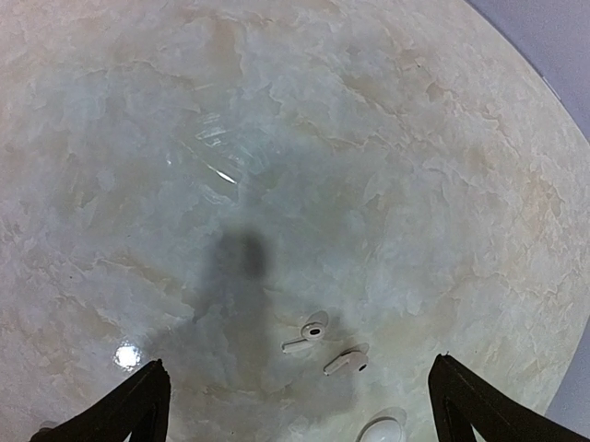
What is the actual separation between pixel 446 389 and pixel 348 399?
0.533 ft

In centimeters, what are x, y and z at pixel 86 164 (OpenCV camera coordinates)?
(-14.3, -3.8, 17.9)

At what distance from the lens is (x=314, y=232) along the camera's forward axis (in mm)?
211

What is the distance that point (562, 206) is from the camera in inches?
10.69

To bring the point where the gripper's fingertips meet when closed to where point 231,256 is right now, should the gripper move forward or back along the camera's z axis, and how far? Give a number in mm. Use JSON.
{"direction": "forward", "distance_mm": 107}

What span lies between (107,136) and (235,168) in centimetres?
9.3

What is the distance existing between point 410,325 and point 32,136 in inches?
12.72

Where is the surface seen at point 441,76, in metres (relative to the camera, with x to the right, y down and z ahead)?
(0.126, -0.124, 0.235)

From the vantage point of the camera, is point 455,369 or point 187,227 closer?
point 455,369

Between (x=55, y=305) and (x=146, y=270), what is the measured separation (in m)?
0.08

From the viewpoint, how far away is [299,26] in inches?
8.24

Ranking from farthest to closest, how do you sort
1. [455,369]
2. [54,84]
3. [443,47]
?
[443,47] > [54,84] > [455,369]

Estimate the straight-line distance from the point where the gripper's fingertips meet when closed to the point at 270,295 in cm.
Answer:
11.3

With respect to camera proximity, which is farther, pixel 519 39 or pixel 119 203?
pixel 519 39

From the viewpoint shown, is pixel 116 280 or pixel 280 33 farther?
pixel 280 33

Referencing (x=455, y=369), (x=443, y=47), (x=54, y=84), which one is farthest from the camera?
(x=443, y=47)

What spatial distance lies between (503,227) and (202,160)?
26.2 centimetres

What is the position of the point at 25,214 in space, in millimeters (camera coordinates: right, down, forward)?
(-195, -4, 168)

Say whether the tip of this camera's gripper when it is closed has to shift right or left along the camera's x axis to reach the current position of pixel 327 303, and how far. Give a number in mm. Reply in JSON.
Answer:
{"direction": "right", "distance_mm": 20}

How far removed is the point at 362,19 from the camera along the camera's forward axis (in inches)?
8.67

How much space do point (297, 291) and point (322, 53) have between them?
17.4cm

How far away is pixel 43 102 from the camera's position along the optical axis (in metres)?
0.17

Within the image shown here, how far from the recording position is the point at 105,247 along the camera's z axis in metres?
0.18

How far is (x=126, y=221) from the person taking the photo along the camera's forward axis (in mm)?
186

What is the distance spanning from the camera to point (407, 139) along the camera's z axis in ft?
0.74

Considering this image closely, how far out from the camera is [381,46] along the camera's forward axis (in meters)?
0.22

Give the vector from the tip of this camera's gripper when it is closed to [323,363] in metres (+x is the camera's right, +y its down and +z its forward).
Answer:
(0.018, 0.052, 0.119)
